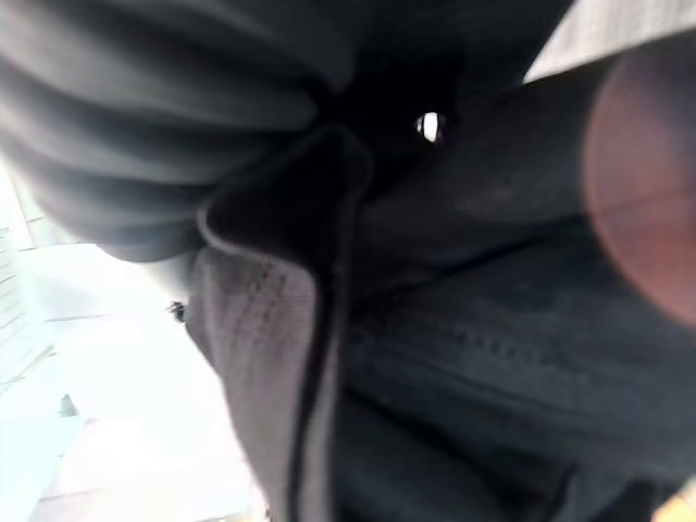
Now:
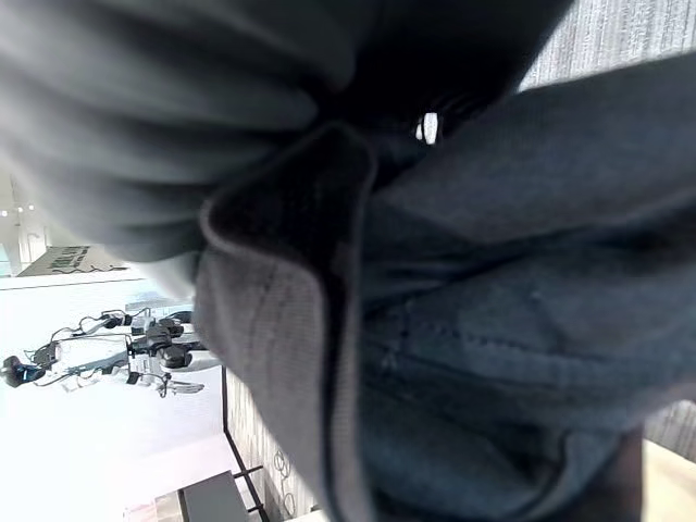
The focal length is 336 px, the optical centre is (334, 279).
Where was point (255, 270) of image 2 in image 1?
on the gripper
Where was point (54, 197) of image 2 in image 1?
moved
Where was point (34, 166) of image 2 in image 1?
moved
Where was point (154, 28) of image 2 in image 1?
on the gripper
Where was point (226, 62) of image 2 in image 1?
on the gripper
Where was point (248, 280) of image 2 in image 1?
on the gripper
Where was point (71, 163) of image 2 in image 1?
moved
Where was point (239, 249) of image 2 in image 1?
on the gripper
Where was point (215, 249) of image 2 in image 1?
on the gripper
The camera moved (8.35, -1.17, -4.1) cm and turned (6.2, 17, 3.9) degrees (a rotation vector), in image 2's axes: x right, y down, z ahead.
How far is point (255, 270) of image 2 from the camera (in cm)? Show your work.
In image 1: it moves with the camera, so can't triangulate
Depth by eye ≈ 6.6 cm
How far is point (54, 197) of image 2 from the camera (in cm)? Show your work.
In image 1: it moved, so can't triangulate
Depth by eye ≈ 8.0 cm
